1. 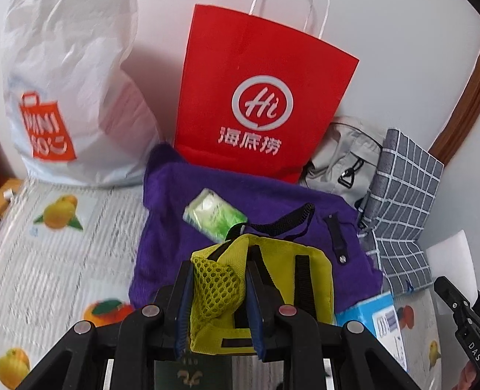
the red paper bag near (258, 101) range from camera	0.293 m
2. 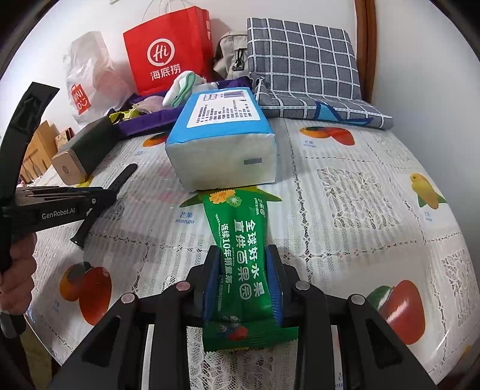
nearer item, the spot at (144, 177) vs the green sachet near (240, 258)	the green sachet near (240, 258)
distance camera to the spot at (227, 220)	0.133 m
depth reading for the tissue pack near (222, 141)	0.135 m
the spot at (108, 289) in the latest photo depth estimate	0.108 m
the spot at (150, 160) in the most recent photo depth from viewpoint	0.224 m
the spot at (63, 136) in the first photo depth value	0.199 m
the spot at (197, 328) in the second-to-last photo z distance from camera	0.094 m
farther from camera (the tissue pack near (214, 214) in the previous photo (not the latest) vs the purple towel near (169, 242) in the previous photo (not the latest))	the tissue pack
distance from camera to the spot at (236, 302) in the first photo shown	0.097 m
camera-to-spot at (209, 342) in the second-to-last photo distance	0.092 m
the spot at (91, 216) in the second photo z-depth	0.151 m
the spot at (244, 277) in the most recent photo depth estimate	0.107 m
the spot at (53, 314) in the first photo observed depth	0.170 m
